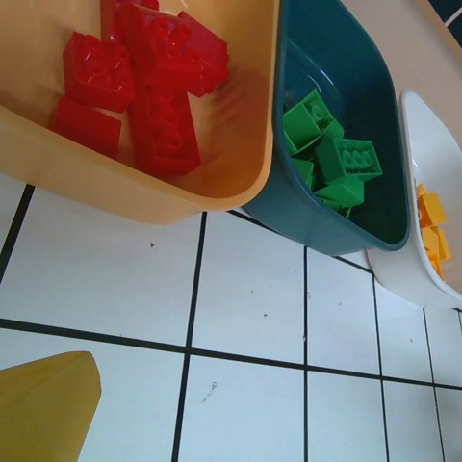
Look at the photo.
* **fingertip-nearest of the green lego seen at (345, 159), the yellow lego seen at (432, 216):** the green lego
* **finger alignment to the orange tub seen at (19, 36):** left by 14 centimeters and up by 8 centimeters
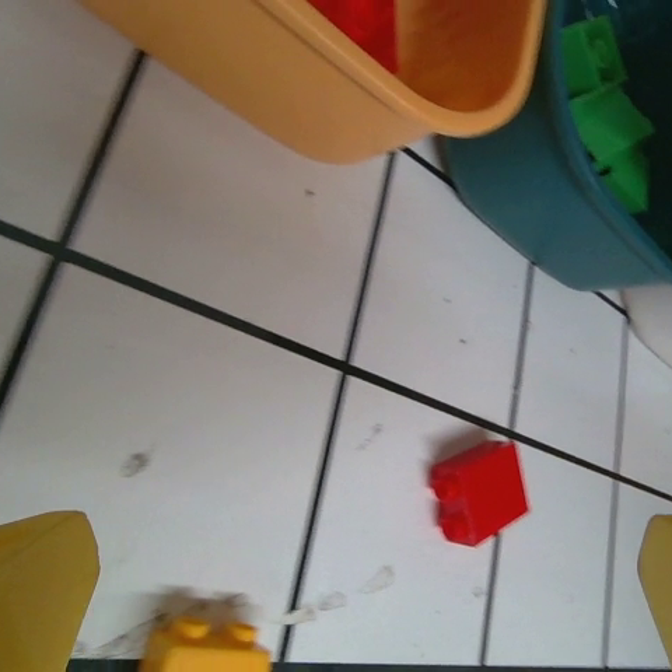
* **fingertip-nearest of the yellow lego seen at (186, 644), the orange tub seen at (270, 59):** the yellow lego
